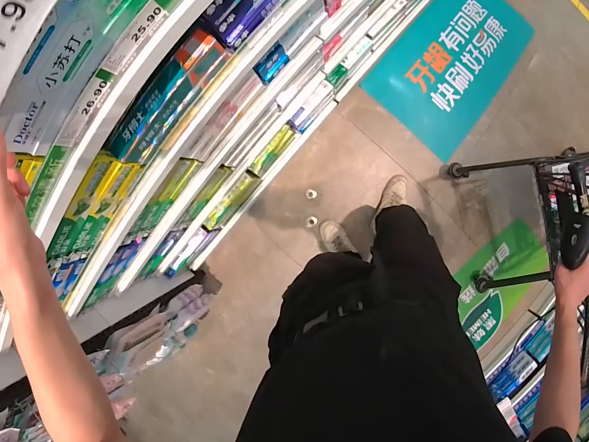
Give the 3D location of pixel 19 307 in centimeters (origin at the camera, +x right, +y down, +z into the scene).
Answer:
(-19.9, 6.3, 16.8)

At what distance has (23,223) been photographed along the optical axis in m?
0.165

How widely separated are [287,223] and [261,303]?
404 mm

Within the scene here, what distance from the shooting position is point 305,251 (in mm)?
1421

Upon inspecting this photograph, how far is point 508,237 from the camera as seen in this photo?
129.3cm

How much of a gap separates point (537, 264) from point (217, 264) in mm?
1589

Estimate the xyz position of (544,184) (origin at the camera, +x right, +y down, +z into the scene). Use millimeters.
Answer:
(844, -124, 838)

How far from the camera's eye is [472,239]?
1290mm

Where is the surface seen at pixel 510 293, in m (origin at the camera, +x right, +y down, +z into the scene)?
(1.087, 0.342, 1.320)

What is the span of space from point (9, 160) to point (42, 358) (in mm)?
165

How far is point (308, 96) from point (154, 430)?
2.136 meters

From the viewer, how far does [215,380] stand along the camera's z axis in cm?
157.2

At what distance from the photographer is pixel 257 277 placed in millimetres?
1471

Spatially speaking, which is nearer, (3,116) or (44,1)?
(44,1)

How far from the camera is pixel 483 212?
50.42 inches

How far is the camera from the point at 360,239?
138.8 centimetres

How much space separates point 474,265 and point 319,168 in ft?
2.765

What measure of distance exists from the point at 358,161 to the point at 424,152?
0.307m

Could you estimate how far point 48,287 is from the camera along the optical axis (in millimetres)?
196
